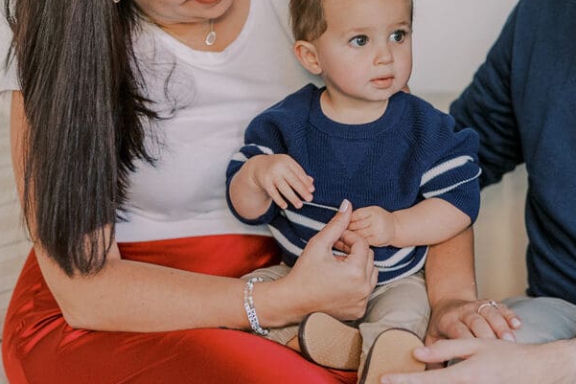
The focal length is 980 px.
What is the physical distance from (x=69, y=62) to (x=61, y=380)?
51 cm

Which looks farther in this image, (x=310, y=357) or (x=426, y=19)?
(x=426, y=19)

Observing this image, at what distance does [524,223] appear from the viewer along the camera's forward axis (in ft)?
6.67

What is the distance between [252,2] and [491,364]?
786mm

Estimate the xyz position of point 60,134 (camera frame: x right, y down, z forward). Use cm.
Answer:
(-35, -9, 154)

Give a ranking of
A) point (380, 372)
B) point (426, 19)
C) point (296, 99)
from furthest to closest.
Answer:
point (426, 19) > point (296, 99) > point (380, 372)

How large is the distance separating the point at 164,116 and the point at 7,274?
56 cm

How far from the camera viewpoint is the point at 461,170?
159 cm

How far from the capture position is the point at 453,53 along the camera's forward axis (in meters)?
2.32

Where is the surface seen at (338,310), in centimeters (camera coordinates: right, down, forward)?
(8, 19, 154)

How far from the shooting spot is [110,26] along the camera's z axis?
155 cm

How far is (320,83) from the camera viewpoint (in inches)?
70.2

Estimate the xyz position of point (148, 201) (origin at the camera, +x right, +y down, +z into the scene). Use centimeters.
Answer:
(-24, 2, 173)

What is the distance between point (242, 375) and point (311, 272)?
7.3 inches

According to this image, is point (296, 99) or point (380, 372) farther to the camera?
point (296, 99)

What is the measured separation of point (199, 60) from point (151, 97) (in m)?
0.10

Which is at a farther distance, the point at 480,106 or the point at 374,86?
the point at 480,106

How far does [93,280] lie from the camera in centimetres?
160

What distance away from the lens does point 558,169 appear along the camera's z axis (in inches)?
65.8

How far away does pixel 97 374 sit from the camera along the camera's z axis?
1594mm

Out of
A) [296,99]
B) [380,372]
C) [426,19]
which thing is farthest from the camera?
[426,19]

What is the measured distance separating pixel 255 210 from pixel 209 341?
232 mm

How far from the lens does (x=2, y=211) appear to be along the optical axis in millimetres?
2072
